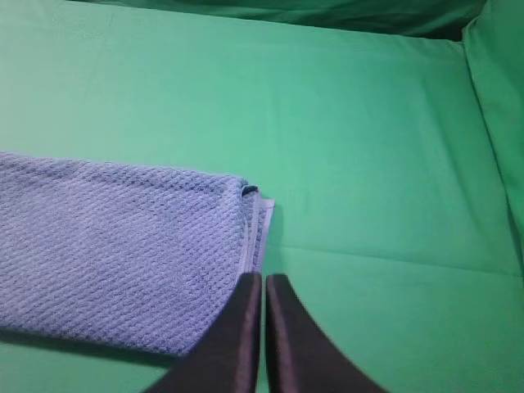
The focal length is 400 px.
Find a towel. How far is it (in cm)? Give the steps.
Pixel: (123, 255)
Opposite edges: (119, 346), (137, 166)
Size in the image = √((137 - 119)² + (346 - 166)²) = 181 px
True size ≈ 19.5 cm
Distance = focal length × true size / size in the image = 400 × 19.5 / 181 = 43.1 cm
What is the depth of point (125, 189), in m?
0.469
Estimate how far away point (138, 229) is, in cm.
44.9
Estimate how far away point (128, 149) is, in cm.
51.9
